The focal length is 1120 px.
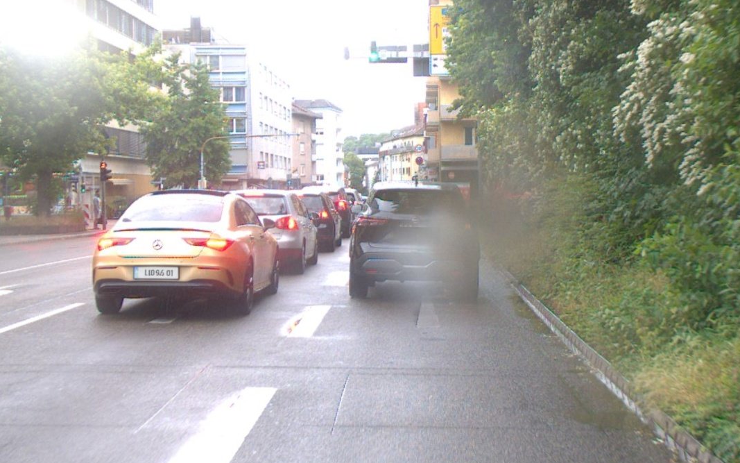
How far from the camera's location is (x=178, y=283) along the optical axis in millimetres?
12832

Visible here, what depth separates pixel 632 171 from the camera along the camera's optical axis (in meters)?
11.9

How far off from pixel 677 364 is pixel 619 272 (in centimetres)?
399

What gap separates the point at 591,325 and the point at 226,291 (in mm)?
4293

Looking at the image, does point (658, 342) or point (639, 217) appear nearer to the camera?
point (658, 342)

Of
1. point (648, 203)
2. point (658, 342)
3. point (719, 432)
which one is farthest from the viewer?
point (648, 203)

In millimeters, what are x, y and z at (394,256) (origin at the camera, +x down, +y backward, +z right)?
(314, -14792, 320)

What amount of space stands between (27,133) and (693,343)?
133 ft

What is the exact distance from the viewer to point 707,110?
659 centimetres

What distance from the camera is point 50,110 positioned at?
145ft

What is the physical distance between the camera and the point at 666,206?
10.7 metres

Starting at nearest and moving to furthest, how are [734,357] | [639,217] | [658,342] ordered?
[734,357]
[658,342]
[639,217]

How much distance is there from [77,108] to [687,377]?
3912 cm

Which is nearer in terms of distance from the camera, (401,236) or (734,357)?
(734,357)

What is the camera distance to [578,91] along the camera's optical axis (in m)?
12.2

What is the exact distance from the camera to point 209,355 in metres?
10.4

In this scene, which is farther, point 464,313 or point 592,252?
point 464,313

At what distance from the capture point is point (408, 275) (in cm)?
1477

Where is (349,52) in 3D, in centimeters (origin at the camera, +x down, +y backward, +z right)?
(-762, -4999, -92)

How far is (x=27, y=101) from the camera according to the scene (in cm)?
4433

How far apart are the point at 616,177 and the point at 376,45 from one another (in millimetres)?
38006

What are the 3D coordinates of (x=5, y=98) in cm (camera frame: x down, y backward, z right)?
(-482, -4339, -1387)

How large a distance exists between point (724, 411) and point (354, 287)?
8.86m
